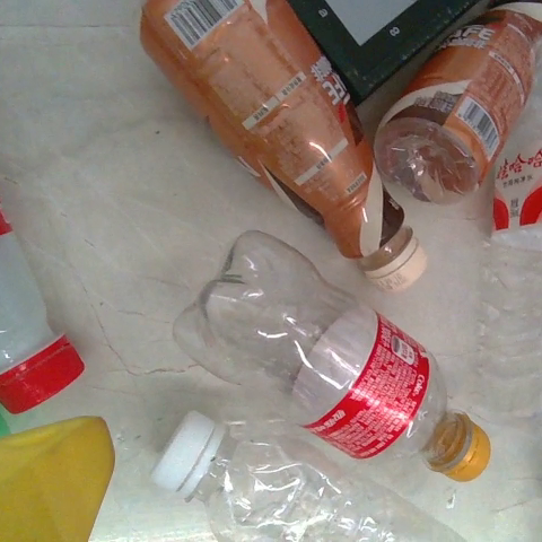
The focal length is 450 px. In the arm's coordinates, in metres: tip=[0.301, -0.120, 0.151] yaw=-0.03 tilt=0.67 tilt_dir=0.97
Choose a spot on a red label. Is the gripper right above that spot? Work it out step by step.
Red label: pixel (383, 401)
Spot straight below the gripper: (244, 383)
Error right in the image ≈ 0.051 m
Error up in the image ≈ -0.007 m
Image right, in the arm's axes = (cos(yaw), sin(yaw)) = (cos(-0.03), sin(-0.03)) = (1.000, -0.030)
Image up, in the arm's axes = (-sin(yaw), cos(yaw)) = (0.030, 1.000)
Move = error right × image right + error up × image up = 0.051 × (1.000, -0.030) + (-0.007) × (0.030, 1.000) = (0.051, -0.009) m
Target = tip + move = (0.301, -0.120) + (0.051, -0.009) = (0.352, -0.129) m
Length of the move = √(0.051² + (-0.009)²) = 0.052 m
Lined up (within 0.02 m)? 0.052 ≥ 0.02, so no
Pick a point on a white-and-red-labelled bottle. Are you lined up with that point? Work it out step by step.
White-and-red-labelled bottle: pixel (267, 326)
Spot straight below the gripper: (244, 383)
Error right in the image ≈ 0.005 m
Error up in the image ≈ 0.022 m
Image right, in the arm's axes = (cos(yaw), sin(yaw)) = (cos(-0.03), sin(-0.03)) = (1.000, -0.030)
Image up, in the arm's axes = (-sin(yaw), cos(yaw)) = (0.030, 1.000)
Move = error right × image right + error up × image up = 0.005 × (1.000, -0.030) + 0.022 × (0.030, 1.000) = (0.006, 0.022) m
Target = tip + move = (0.301, -0.120) + (0.006, 0.022) = (0.307, -0.098) m
Length of the move = √(0.006² + 0.022²) = 0.023 m
Lined up (within 0.02 m)? 0.023 ≥ 0.02, so no
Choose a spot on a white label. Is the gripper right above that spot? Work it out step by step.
White label: pixel (192, 19)
Spot straight below the gripper: (244, 383)
Error right in the image ≈ -0.025 m
Error up in the image ≈ 0.131 m
Image right, in the arm's axes = (cos(yaw), sin(yaw)) = (cos(-0.03), sin(-0.03)) = (1.000, -0.030)
Image up, in the arm's axes = (-sin(yaw), cos(yaw)) = (0.030, 1.000)
Move = error right × image right + error up × image up = -0.025 × (1.000, -0.030) + 0.131 × (0.030, 1.000) = (-0.021, 0.132) m
Target = tip + move = (0.301, -0.120) + (-0.021, 0.132) = (0.280, 0.012) m
Length of the move = √((-0.021)² + 0.132²) = 0.134 m
Lined up (within 0.02 m)? 0.134 ≥ 0.02, so no
